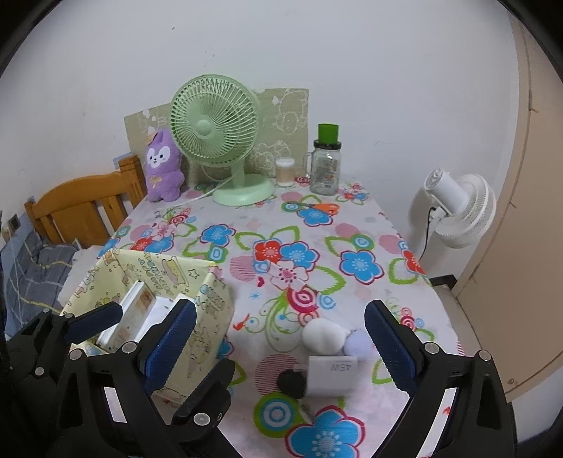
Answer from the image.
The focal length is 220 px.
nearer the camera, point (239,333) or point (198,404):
point (198,404)
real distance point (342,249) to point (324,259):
5 centimeters
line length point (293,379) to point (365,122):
69 centimeters
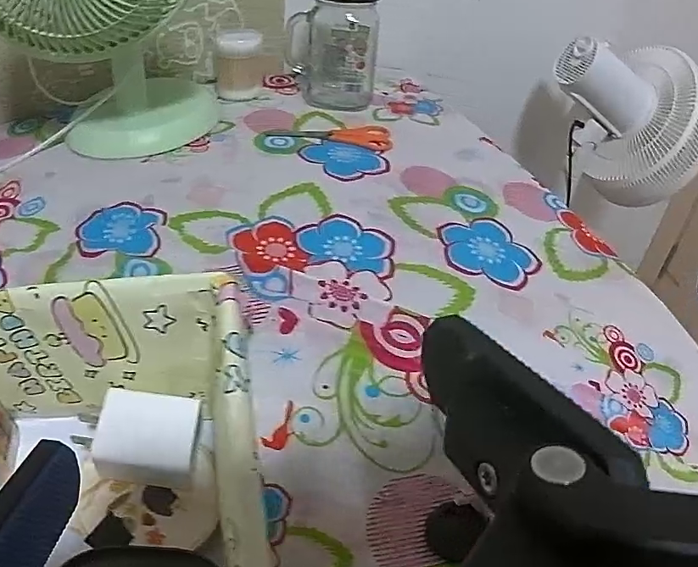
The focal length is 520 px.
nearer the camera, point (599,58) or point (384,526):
point (384,526)
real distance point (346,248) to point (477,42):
54 centimeters
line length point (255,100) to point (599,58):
49 centimeters
